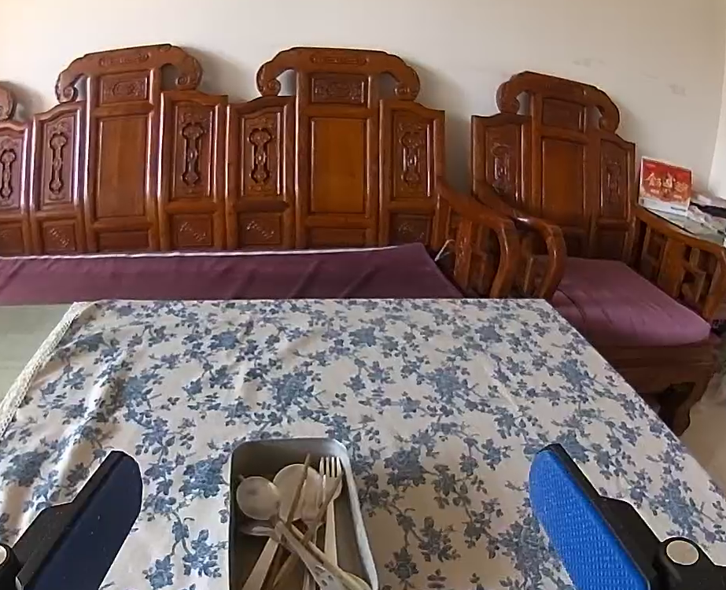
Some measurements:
i need the depth for the carved wooden sofa near x=197, y=174
57.2 in
What's the depth of the grey metal tin near x=299, y=536 in this frame?
16.5 in
I need the actual distance from the carved wooden sofa near x=197, y=174 to the blue-flowered tablecloth near x=416, y=396, not the on-screen one.
44.0 in
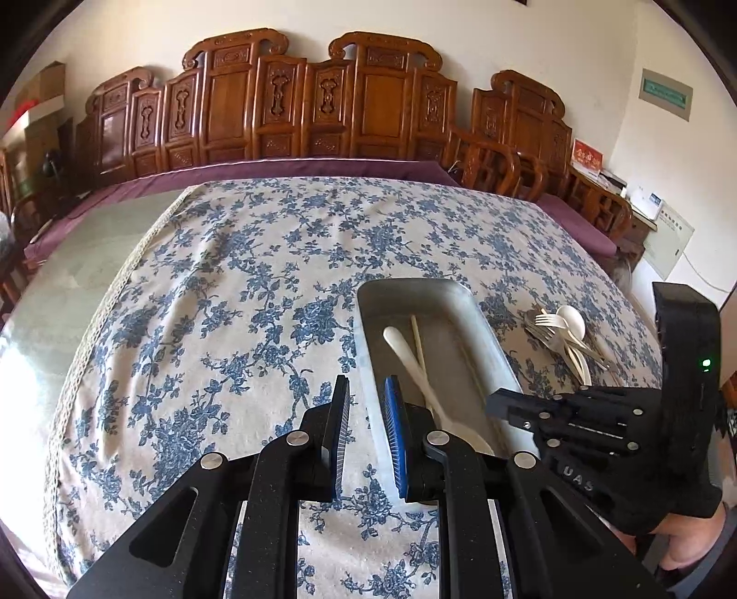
i need the depth for the flowered tablecloth near x=207, y=300
12.1 in
What's the depth of the spot at x=259, y=96 in this frame?
35.9 in
I need the actual distance from the tray near x=459, y=324 to the flowered tablecloth near x=207, y=300, not the on-screen one.
11.8 in
